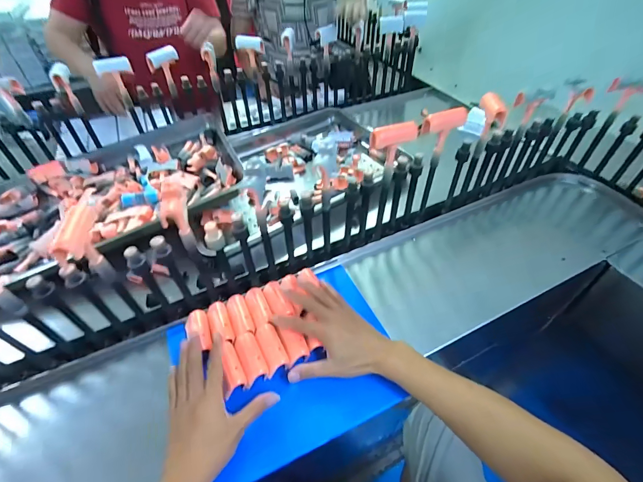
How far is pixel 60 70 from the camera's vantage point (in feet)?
2.48

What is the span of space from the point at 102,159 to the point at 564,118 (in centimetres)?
112.6

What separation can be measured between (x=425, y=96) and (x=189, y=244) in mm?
1122

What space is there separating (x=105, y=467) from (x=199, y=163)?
60.2 centimetres

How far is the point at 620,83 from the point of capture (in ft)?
2.32

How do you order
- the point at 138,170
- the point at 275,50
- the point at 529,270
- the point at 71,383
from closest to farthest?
the point at 71,383 < the point at 529,270 < the point at 138,170 < the point at 275,50

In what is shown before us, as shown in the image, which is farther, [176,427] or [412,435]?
[412,435]

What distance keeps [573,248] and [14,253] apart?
3.918 feet

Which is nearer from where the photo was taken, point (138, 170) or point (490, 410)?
point (490, 410)

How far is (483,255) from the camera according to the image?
721 millimetres

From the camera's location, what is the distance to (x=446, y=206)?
740mm

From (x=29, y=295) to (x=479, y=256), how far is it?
784mm

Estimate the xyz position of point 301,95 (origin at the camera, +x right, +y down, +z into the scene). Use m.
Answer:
(-0.065, -0.470, 1.065)

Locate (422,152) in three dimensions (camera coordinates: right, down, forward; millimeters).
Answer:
(181, -159, 591)

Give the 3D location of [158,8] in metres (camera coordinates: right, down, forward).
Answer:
(-0.526, -0.749, 1.060)

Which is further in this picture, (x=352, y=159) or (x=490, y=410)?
(x=352, y=159)

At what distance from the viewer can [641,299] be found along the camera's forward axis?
24.61 inches

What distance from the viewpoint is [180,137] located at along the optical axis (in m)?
0.90

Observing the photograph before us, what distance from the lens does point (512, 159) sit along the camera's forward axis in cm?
74.6

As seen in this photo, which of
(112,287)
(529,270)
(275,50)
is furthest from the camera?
(275,50)

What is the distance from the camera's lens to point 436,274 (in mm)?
657

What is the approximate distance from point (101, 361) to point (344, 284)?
0.43 meters

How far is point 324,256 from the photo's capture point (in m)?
0.68
